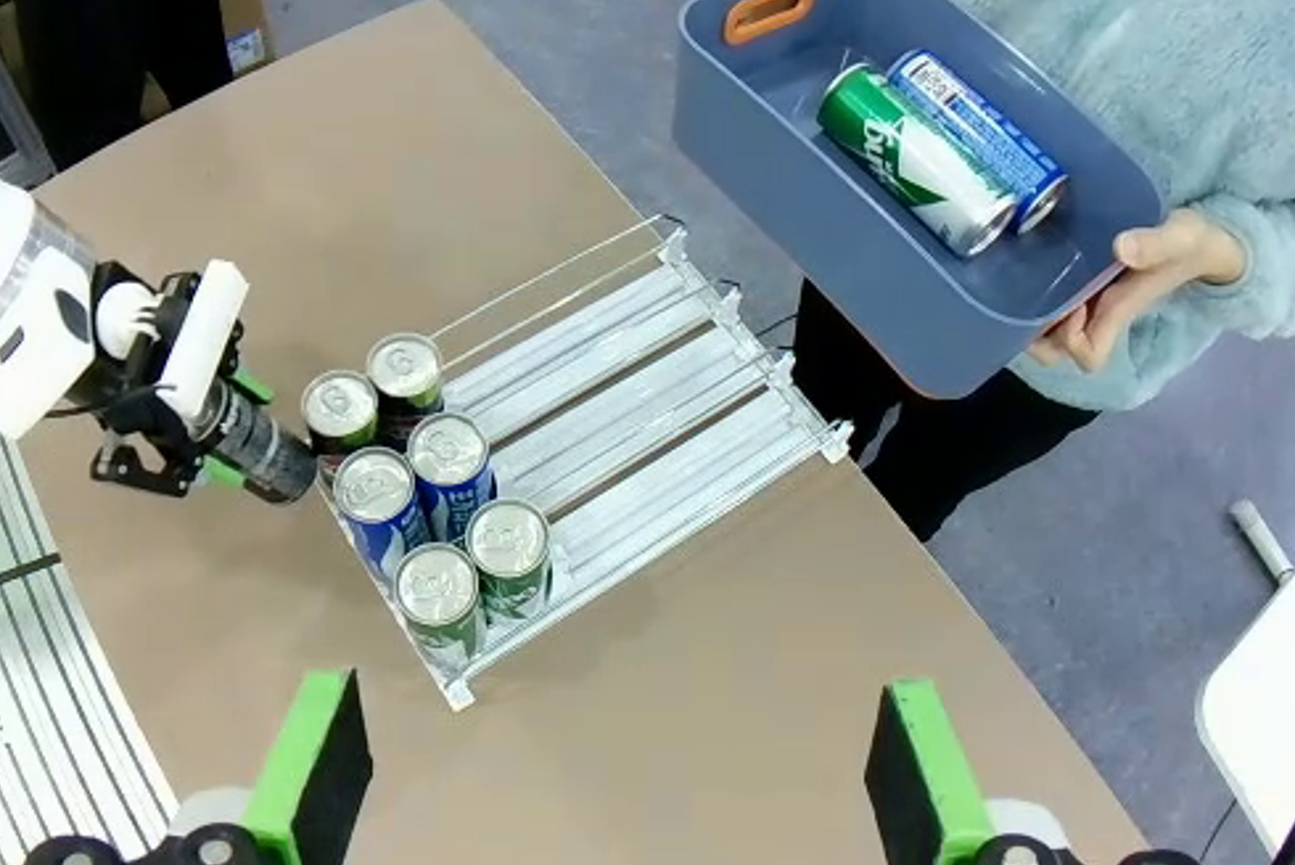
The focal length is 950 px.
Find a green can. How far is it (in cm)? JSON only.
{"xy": [508, 540], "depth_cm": 58.1}
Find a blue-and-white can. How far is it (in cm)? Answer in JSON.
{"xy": [450, 448], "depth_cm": 60.3}
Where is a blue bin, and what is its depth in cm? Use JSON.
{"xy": [767, 38], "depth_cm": 61.9}
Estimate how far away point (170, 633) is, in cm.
67.6
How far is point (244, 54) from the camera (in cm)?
195.2
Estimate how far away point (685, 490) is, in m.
0.748
